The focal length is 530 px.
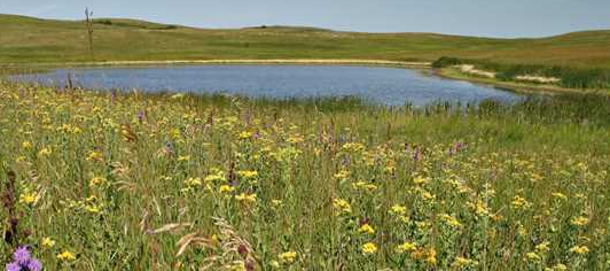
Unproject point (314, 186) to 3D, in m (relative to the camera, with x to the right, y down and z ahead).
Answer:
(0.09, 0.50, 5.15)

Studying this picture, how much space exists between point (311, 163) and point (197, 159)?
142cm

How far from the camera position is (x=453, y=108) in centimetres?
2041

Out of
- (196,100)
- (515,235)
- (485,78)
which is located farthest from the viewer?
(485,78)

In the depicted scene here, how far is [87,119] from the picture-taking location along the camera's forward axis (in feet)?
21.1

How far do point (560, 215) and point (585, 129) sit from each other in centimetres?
1140

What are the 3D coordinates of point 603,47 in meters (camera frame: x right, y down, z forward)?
(35.08, -10.27, 64.33)

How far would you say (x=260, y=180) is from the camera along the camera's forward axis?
4.72 metres

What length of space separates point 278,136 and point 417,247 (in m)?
4.09

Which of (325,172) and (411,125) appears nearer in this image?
(325,172)

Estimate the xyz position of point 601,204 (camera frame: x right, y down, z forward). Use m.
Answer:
(3.63, 0.86, 6.63)

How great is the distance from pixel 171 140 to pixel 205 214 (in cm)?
214

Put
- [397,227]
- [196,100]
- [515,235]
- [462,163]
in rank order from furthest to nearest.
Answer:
[196,100]
[462,163]
[515,235]
[397,227]

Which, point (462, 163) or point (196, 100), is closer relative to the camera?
point (462, 163)

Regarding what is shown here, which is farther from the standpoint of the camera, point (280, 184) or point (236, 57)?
point (236, 57)

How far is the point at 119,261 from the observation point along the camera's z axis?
2.89 metres

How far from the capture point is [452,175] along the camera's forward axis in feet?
16.5

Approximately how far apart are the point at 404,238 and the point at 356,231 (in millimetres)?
624

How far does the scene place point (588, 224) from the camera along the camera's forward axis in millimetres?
5686

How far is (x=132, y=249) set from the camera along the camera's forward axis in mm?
3125

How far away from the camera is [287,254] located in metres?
2.44

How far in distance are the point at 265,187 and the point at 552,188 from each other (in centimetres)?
428

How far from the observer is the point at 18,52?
6582 centimetres
